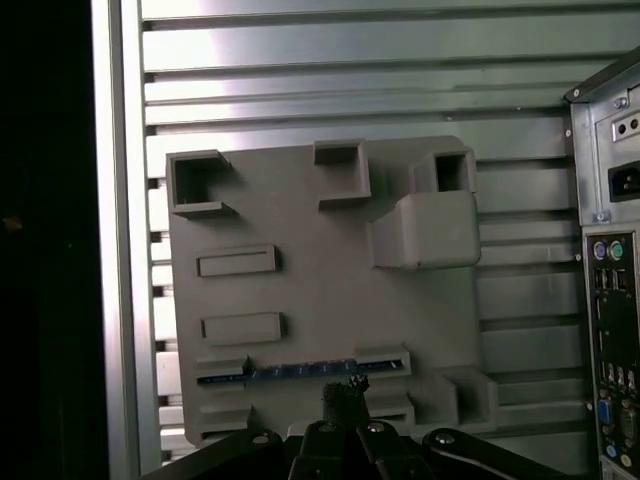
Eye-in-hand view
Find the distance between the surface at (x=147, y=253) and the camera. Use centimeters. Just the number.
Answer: 28.8
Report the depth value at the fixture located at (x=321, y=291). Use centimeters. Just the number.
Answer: 28.3
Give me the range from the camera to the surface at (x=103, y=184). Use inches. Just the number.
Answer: 11.4
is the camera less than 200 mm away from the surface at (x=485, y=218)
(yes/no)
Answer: no
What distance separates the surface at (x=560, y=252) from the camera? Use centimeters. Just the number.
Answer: 29.5
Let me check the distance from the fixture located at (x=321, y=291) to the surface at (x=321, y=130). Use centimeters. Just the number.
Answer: 11.8
